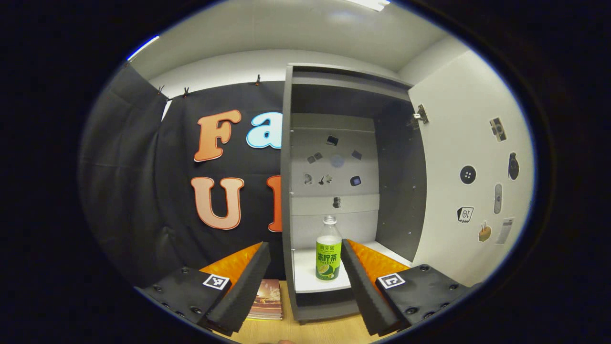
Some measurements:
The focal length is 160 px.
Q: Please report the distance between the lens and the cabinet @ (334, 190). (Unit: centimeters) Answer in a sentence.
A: The estimated depth of the cabinet @ (334, 190) from the camera is 55.7 cm.
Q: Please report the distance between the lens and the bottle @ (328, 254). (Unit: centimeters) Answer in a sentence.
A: The estimated depth of the bottle @ (328, 254) from the camera is 29.3 cm.
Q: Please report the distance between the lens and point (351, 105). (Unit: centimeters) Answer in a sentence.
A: The estimated depth of point (351, 105) from the camera is 45.8 cm.
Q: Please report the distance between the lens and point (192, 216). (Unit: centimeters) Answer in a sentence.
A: The estimated depth of point (192, 216) from the camera is 66.0 cm.
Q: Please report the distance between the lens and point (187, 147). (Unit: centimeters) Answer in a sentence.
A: The estimated depth of point (187, 147) from the camera is 69.8 cm.
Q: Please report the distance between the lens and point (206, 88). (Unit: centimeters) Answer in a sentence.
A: The estimated depth of point (206, 88) from the camera is 80.1 cm.
